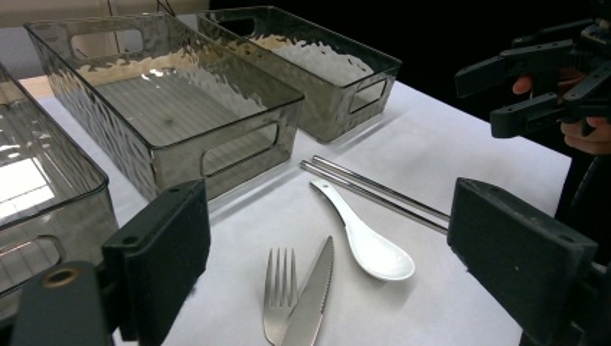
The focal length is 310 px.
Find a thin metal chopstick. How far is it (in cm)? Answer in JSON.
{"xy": [309, 166], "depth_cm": 34.2}
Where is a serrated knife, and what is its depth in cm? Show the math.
Location: (306, 317)
Edges: (303, 289), (326, 298)
Size in pixels = √((326 - 303)² + (298 - 289)²) = 25 px
Physical size ≈ 1.7 cm
Depth = focal length · physical size / size in pixels = 310 · 1.7 / 25 = 21.1 cm
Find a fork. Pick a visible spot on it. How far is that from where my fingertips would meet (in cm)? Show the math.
Where the fingertips would meet: at (332, 194), depth ≈ 11.4 cm
Fork: at (281, 294), depth ≈ 22.6 cm
Forward = object depth - fingertip depth = 22.6 - 11.4 = 11.2 cm
Right of the fingertips ≈ -2.7 cm
Down from the fingertips ≈ 8.1 cm
Distance = √(forward² + right² + down²) = √(11.2² + (-2.7)² + 8.1²) = 14.1 cm
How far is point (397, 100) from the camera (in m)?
0.513
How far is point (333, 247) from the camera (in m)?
0.257
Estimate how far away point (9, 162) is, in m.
0.269
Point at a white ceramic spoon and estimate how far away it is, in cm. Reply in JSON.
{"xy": [382, 258], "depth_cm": 26.3}
